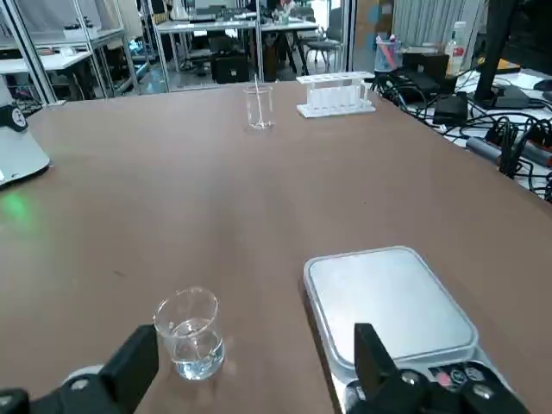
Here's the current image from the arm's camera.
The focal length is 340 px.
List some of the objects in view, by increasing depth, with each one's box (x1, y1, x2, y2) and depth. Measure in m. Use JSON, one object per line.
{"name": "silver digital scale", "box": [304, 247, 508, 413], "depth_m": 0.331}
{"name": "clear glass cup", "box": [154, 287, 225, 380], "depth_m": 0.339}
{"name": "black power adapter", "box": [433, 96, 467, 127], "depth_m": 0.902}
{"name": "clear glass cup", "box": [244, 85, 273, 130], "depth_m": 0.915}
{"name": "black computer monitor", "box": [471, 0, 552, 110], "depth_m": 0.971}
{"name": "white test tube rack", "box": [297, 72, 375, 118], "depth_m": 0.976}
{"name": "clear plastic bottle", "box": [445, 22, 466, 75], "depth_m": 1.267}

